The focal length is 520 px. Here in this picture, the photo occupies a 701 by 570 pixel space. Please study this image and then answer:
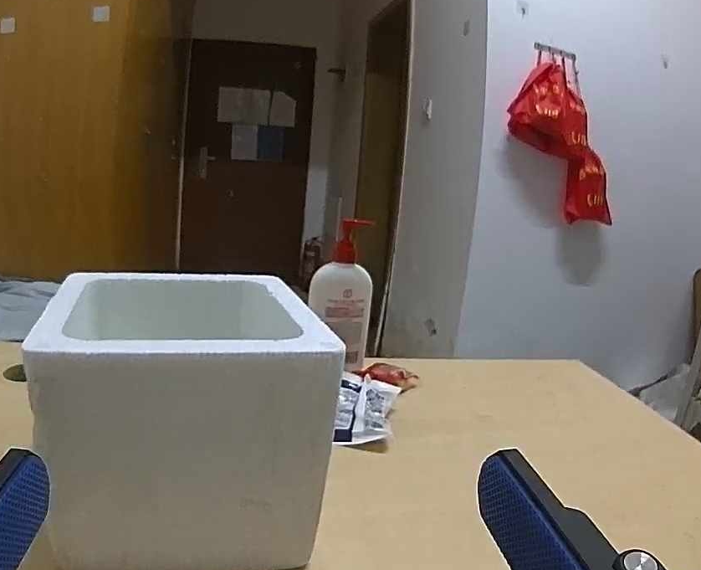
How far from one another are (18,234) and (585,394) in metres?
1.781

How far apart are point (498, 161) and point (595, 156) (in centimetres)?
41.9

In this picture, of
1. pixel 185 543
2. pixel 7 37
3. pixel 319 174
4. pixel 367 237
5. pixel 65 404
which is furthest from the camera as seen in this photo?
pixel 319 174

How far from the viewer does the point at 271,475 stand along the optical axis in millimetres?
279

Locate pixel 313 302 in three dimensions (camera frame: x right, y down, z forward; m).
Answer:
(-0.044, 0.021, 0.617)

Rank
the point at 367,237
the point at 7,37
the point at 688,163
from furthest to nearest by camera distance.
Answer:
the point at 367,237 > the point at 688,163 > the point at 7,37

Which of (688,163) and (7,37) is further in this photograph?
(688,163)

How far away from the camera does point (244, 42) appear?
12.796 ft

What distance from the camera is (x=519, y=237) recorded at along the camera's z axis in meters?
1.878

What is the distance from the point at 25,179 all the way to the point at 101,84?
432 millimetres

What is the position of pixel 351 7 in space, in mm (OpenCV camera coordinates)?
(84, -2122, 3552)

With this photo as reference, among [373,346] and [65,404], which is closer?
[65,404]

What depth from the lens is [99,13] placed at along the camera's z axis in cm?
144.8

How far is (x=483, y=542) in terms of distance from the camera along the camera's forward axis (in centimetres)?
35.6

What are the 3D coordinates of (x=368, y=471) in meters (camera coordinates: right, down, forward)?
(0.020, 0.167, 0.445)

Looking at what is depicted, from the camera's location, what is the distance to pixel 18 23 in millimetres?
1374

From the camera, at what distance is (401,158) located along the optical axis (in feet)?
8.471

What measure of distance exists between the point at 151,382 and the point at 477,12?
6.428ft

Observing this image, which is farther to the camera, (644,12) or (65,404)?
(644,12)

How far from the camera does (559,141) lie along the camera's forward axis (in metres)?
1.735

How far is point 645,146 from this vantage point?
1938 millimetres

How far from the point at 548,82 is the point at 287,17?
9.700ft

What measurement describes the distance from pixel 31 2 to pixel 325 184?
10.110ft
